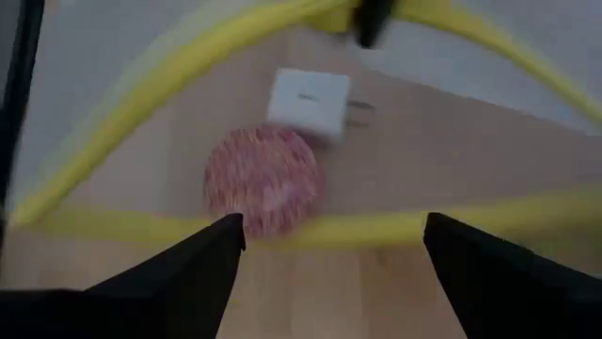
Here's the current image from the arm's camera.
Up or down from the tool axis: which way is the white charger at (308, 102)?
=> up
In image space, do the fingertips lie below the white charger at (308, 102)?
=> yes
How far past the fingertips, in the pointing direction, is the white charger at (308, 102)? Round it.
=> 5 in
